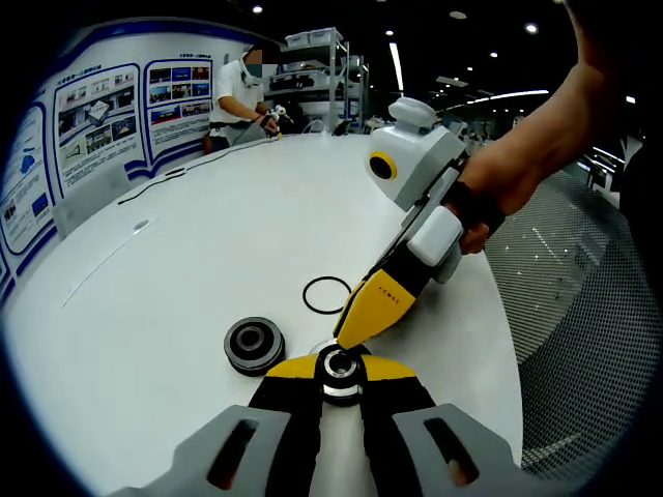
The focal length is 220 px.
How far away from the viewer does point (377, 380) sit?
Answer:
approx. 8.2 cm
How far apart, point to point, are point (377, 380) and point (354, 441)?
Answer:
approx. 5.6 cm
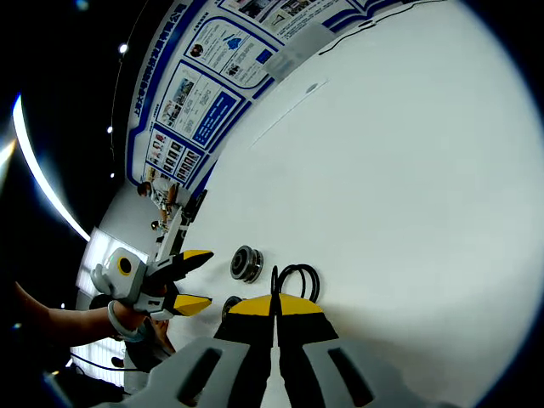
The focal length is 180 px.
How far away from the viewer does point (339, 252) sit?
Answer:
approx. 12.5 cm
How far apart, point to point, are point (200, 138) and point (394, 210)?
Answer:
approx. 287.9 cm
